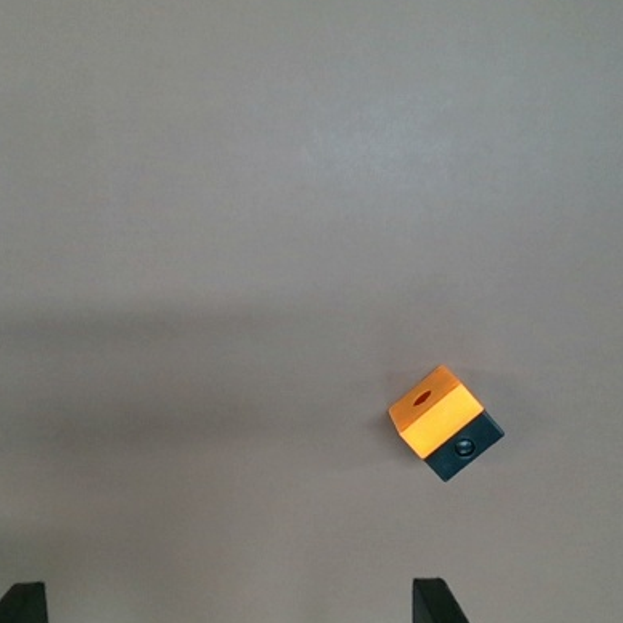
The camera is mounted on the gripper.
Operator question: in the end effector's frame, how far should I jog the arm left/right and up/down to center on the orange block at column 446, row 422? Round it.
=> You'd move 17 cm to the right and 4 cm down.
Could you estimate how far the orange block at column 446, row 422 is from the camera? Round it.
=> Depth: 55 cm.
